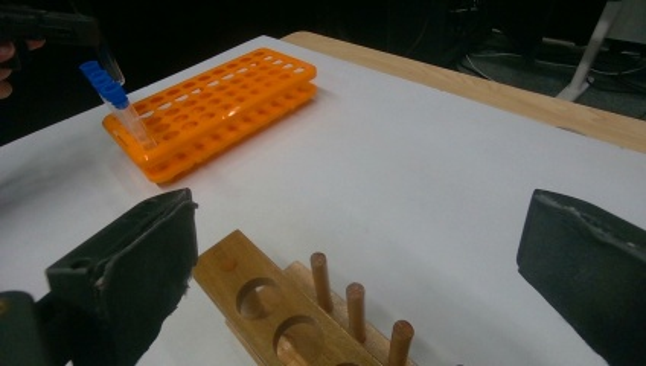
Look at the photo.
Is distance camera to the wooden peg block at (290, 313) smaller than 100 millimetres? Answer in JSON. -> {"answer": false}
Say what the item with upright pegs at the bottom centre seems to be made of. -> It seems to be made of wood.
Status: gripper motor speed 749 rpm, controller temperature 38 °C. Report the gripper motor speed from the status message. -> 749 rpm
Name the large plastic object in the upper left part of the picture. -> It is an orange test tube rack with rows of holes.
Find the distance between the point at (72, 29) and the camera. [mm] A rough figure will do. Answer in JSON. -> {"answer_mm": 312}
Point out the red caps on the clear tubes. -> The caps are blue, not red.
